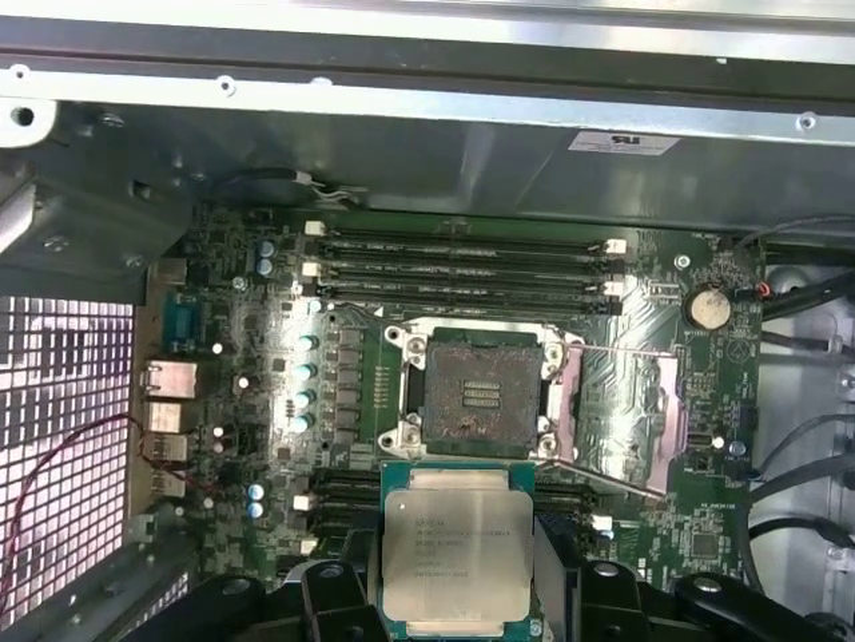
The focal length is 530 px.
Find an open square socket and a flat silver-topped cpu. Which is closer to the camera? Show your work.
Open square socket: at (478, 389), depth ≈ 27.3 cm
Flat silver-topped cpu: at (454, 541), depth ≈ 15.2 cm
Compare the depths: 15.2 < 27.3
Answer: flat silver-topped cpu
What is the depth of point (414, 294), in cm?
27.4
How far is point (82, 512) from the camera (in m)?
0.210
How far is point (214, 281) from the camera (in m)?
0.278
